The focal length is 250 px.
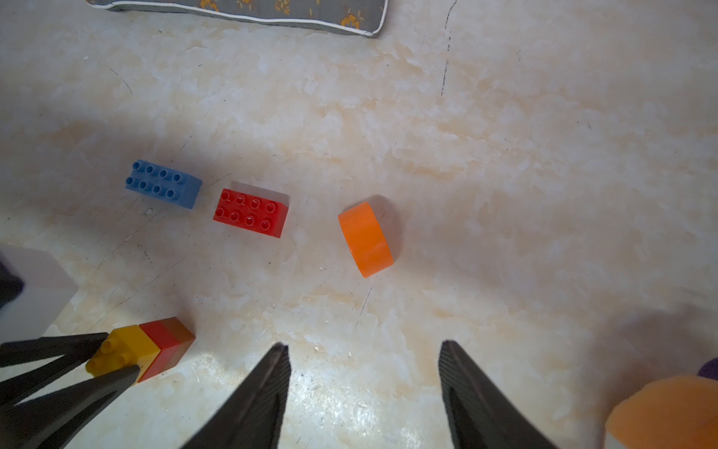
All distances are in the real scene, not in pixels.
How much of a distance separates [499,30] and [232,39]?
322 millimetres

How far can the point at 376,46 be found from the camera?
0.30 m

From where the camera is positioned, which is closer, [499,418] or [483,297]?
[499,418]

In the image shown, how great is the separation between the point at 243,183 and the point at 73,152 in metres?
0.22

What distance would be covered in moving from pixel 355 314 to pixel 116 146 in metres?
0.33

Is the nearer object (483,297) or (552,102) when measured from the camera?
(483,297)

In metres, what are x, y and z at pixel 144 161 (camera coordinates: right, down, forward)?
(-0.250, -0.064, 0.289)

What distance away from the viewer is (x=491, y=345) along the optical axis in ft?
0.76

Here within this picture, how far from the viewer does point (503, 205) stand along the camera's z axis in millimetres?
255

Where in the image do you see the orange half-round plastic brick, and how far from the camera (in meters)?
(365, 239), 0.222 meters

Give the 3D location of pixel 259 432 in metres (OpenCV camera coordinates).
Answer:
(-0.029, 0.057, 0.072)

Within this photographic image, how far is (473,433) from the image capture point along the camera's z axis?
0.236ft

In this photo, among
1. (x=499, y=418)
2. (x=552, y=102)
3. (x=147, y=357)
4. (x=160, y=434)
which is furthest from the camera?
(x=552, y=102)

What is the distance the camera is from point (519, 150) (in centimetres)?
26.5

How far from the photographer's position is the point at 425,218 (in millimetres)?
258

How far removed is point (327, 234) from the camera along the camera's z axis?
0.26 meters

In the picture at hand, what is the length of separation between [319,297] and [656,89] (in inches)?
16.14

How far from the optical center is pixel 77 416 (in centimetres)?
16.3
